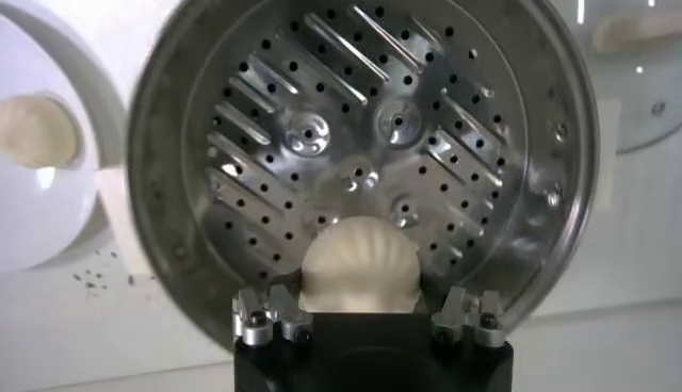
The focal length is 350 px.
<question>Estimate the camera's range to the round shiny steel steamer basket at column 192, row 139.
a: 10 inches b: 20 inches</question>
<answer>a: 10 inches</answer>
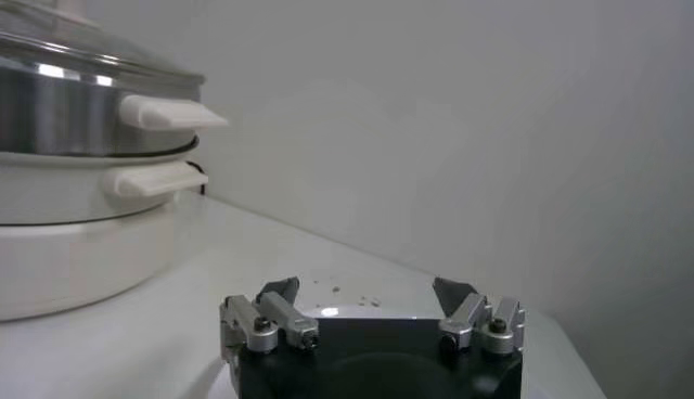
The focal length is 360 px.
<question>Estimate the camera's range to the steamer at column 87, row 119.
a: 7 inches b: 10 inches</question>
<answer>b: 10 inches</answer>
